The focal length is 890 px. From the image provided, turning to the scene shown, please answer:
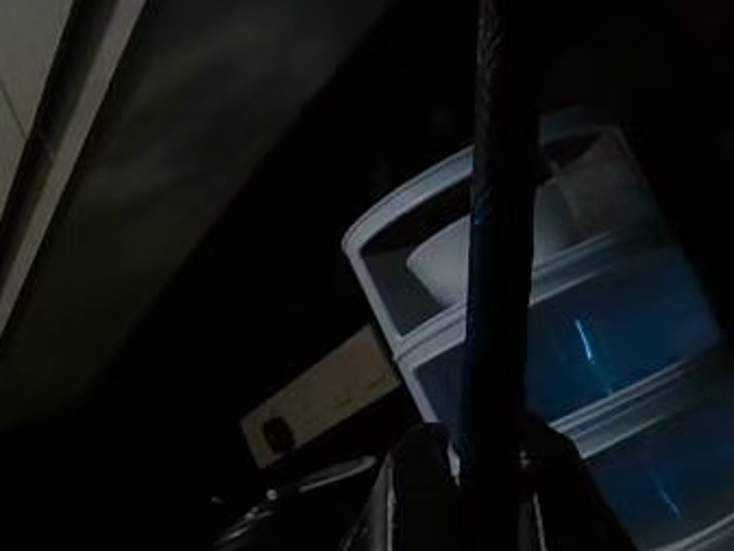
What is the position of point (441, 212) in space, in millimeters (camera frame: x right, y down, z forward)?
(51, -46, 618)

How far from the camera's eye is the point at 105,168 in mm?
767

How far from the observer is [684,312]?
0.612 m

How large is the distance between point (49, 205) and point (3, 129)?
74 mm

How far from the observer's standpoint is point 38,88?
0.690 meters

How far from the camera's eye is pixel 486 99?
0.078 metres

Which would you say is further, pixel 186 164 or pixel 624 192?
pixel 186 164

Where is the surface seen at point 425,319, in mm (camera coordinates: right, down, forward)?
(41, 29, 628)

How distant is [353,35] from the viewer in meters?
0.782

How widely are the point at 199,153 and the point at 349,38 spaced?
0.180m

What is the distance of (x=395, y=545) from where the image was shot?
0.250 feet

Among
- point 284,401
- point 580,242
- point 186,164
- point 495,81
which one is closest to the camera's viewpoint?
point 495,81

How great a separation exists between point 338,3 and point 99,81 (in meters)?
0.199

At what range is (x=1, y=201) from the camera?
83.0cm

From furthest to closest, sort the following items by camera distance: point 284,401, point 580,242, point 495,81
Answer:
point 284,401
point 580,242
point 495,81

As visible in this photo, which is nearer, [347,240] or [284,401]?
[347,240]

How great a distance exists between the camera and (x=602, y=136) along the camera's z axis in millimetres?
616

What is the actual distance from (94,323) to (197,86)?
53.8 cm

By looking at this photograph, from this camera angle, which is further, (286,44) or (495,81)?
(286,44)

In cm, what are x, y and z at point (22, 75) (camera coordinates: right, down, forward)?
(-26.8, -15.6, 70.2)

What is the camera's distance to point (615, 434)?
0.570m

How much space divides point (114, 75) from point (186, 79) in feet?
0.254

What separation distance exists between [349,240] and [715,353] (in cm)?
27.1
